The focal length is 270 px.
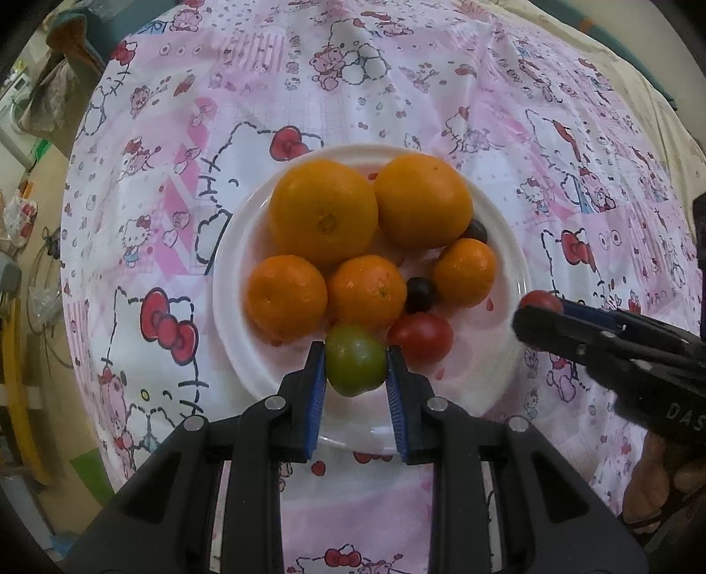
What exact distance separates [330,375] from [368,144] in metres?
0.15

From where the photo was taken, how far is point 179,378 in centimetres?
12.6

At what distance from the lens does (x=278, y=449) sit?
6.4 cm

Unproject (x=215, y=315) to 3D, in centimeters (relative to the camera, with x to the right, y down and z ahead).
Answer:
(-7.4, 1.7, 13.0)

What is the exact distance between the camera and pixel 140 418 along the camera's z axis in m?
0.11

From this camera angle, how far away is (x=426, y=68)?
0.24 metres

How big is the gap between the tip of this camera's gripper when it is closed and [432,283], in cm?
6.4

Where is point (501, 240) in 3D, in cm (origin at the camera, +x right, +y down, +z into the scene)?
(10.3, -3.0, 17.1)

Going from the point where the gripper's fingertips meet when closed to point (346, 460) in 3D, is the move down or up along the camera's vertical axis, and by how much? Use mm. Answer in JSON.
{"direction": "down", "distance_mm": 70}

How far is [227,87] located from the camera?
19.2cm

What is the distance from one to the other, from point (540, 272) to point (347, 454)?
0.19 metres

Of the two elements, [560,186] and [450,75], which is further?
[450,75]

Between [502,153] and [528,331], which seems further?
[502,153]

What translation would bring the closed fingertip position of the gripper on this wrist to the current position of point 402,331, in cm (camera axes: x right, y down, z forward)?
(2.6, -0.9, 1.3)

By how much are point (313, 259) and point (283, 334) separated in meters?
0.04

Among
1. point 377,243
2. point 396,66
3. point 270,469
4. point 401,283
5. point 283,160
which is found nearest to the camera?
point 270,469

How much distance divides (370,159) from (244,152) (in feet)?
0.32

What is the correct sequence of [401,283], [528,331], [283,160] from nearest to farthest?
1. [528,331]
2. [401,283]
3. [283,160]

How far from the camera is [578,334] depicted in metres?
0.08

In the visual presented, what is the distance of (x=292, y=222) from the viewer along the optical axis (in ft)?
0.43

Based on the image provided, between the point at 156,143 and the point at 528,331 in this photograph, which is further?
the point at 156,143

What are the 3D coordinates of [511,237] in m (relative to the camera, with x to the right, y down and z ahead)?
(0.111, -0.033, 0.168)

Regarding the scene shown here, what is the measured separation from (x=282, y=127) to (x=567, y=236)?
10.34 inches

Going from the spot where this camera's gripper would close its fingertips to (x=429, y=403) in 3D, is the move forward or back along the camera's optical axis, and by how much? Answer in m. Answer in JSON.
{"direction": "back", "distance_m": 0.054}

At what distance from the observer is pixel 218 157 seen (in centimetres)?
17.3

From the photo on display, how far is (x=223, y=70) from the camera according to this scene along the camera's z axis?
7.50 inches
